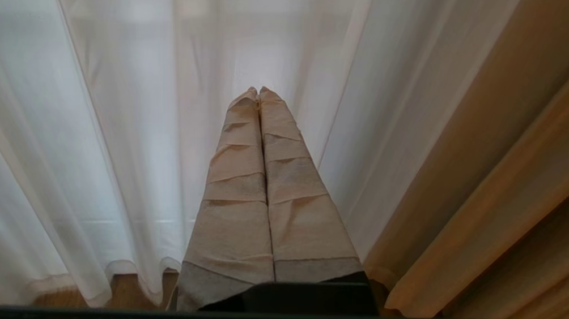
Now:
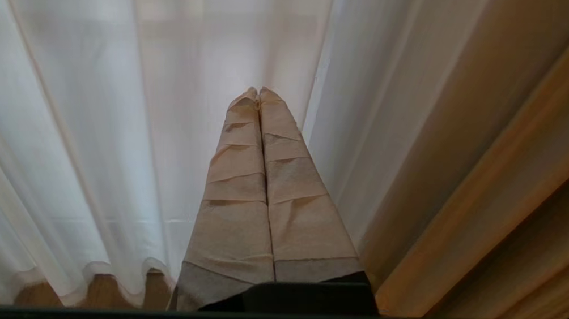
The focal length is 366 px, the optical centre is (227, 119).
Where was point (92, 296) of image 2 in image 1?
[114, 296]
